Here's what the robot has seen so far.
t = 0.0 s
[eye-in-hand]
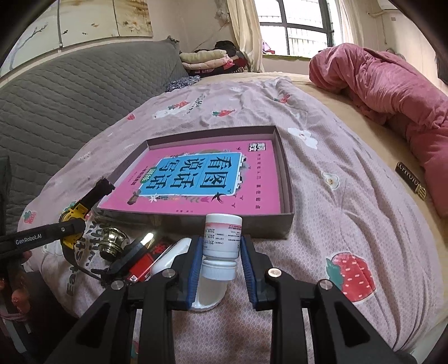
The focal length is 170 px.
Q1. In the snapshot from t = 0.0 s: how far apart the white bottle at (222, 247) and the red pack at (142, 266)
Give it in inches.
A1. 4.8

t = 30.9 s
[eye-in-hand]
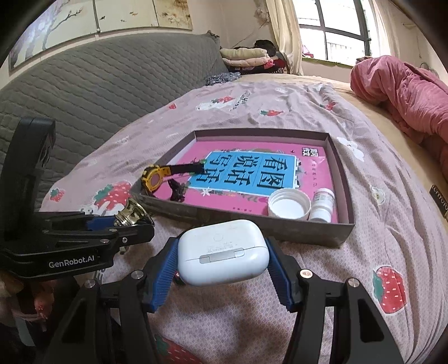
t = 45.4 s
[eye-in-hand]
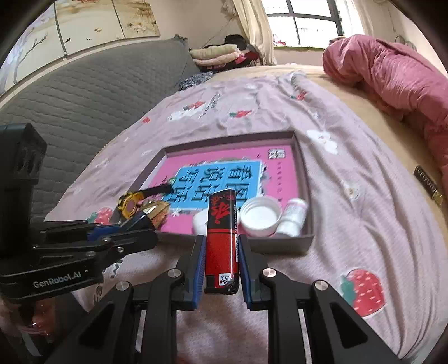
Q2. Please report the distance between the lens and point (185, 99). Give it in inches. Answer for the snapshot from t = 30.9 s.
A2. 29.4

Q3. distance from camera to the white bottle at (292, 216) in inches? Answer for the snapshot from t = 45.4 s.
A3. 6.7

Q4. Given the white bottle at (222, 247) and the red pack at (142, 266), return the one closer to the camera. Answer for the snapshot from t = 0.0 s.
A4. white bottle

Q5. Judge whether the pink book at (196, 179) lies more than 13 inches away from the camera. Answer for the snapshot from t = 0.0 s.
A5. no

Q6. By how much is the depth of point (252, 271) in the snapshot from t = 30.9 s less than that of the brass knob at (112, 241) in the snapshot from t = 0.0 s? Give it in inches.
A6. 3.3

